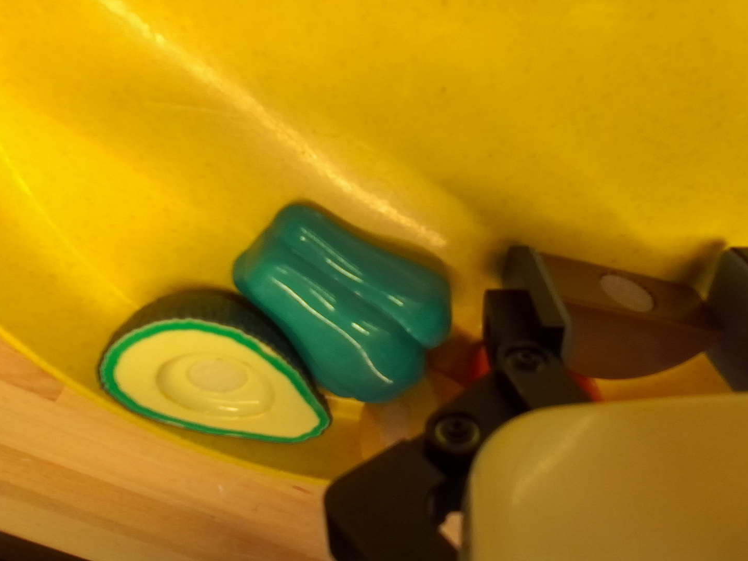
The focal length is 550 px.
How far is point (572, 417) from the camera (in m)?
0.076
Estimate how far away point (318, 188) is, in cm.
14.0
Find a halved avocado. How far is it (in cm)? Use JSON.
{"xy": [217, 379], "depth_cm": 15.0}
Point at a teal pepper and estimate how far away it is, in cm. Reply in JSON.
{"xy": [343, 302], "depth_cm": 13.9}
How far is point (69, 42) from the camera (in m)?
0.120
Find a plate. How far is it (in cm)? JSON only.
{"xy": [531, 104], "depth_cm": 12.9}
